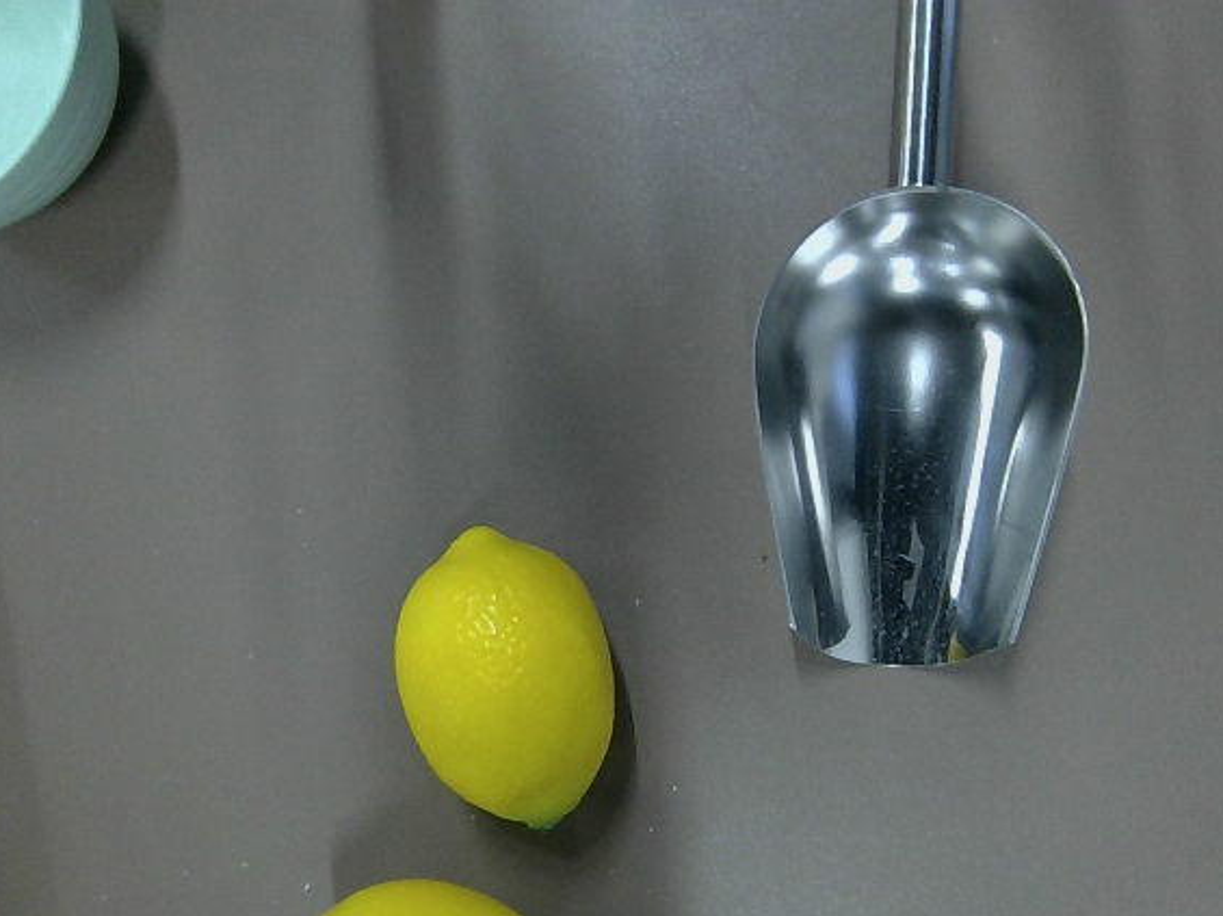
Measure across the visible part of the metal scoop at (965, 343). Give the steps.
Actual size ≈ 9.6 cm
Opposite edges: (765, 306), (1085, 365)
Size in the image = √((1085 − 765)² + (365 − 306)²) = 325 px
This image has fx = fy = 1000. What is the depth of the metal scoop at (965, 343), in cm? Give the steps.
Distance from the camera = focal length × actual size / size in the image = 1000 × 9.6 / 325 = 29.5 cm
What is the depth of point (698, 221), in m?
0.347
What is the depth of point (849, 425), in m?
0.305
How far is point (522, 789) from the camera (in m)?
0.291
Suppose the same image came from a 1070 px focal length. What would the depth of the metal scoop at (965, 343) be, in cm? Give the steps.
Distance from the camera = focal length × actual size / size in the image = 1070 × 9.6 / 325 = 31.6 cm
